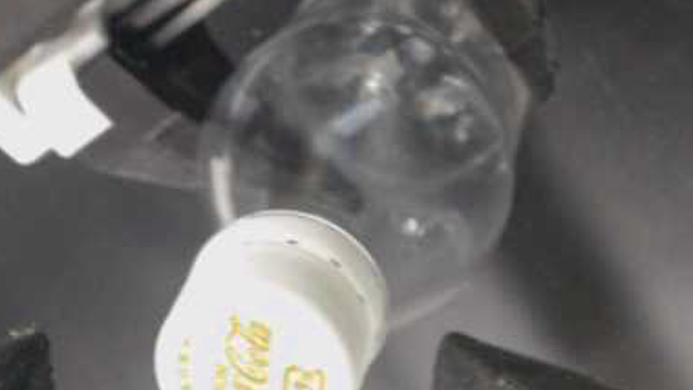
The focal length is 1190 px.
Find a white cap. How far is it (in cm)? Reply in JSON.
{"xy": [269, 337], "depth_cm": 17.4}
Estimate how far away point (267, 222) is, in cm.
19.1
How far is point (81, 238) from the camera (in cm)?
41.6
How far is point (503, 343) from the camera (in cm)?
39.1
